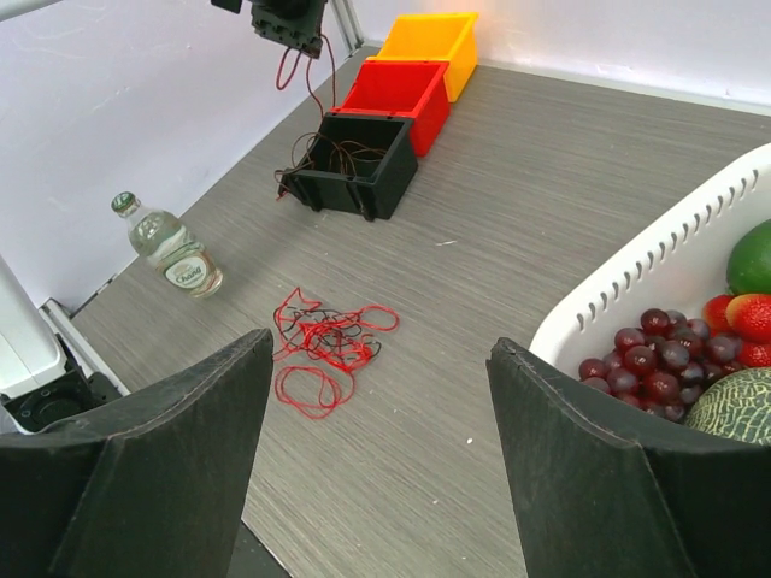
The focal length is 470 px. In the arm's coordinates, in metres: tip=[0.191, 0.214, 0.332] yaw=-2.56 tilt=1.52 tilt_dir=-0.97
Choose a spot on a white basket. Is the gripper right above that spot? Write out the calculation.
White basket: at (670, 267)
Where the gripper would land: (495, 525)
Error right in the image ≈ 0.164 m
Error up in the image ≈ 0.149 m
Image right, in the arm's axes = (cos(yaw), sin(yaw)) = (cos(-2.56), sin(-2.56)) = (-0.836, -0.549)
Image up, in the arm's axes = (-sin(yaw), cos(yaw)) = (0.549, -0.836)
Move = error right · image right + error up · image up = 0.164 · (-0.836, -0.549) + 0.149 · (0.549, -0.836) = (-0.055, -0.215) m
Goal = tip + move = (0.191, 0.214) + (-0.055, -0.215) = (0.136, -0.001) m
Distance to move = √((-0.055)² + (-0.215)²) = 0.222 m
Lined up (within 0.02 m)? 0.222 ≥ 0.02, so no
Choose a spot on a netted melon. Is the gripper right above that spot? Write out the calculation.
Netted melon: at (735, 408)
Where the gripper would land: (495, 525)
Error right in the image ≈ 0.167 m
Error up in the image ≈ 0.039 m
Image right, in the arm's axes = (cos(yaw), sin(yaw)) = (cos(-2.56), sin(-2.56)) = (-0.836, -0.549)
Image up, in the arm's axes = (-sin(yaw), cos(yaw)) = (0.549, -0.836)
Move = error right · image right + error up · image up = 0.167 · (-0.836, -0.549) + 0.039 · (0.549, -0.836) = (-0.118, -0.124) m
Goal = tip + move = (0.191, 0.214) + (-0.118, -0.124) = (0.073, 0.090) m
Distance to move = √((-0.118)² + (-0.124)²) = 0.171 m
Lined up (within 0.02 m)? 0.171 ≥ 0.02, so no
